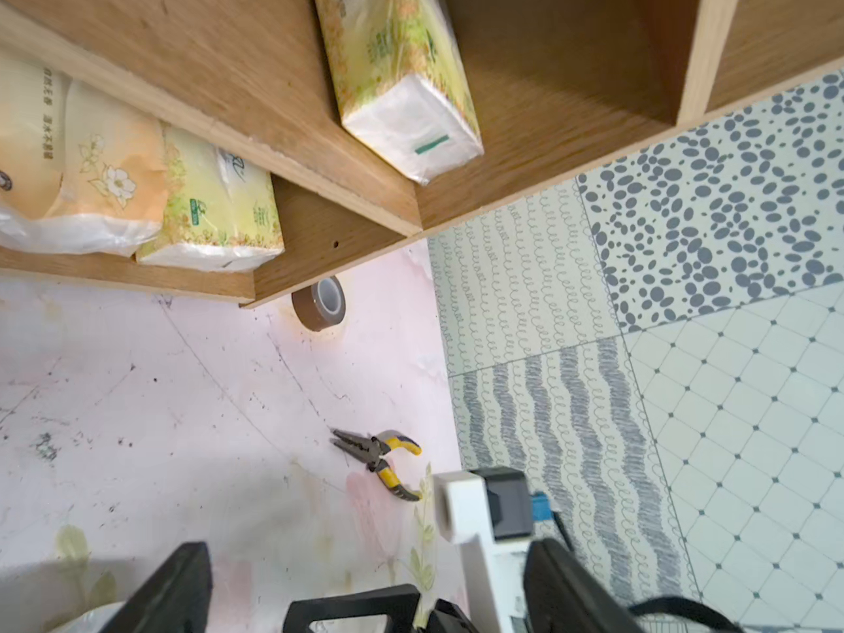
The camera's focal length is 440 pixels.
The tape roll near (321,300) lies ahead of the gripper tips, along the gripper axis, by 330 mm.
With respect to the gripper tips, the lateral displacement of the tape roll near (321,300) is 45 mm left.
